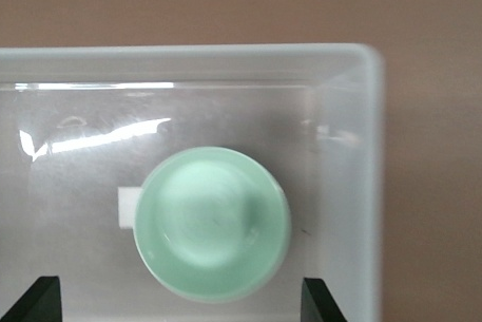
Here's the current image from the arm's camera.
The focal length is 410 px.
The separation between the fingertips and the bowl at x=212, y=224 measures 20cm.
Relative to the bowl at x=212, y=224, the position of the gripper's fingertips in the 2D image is lower.
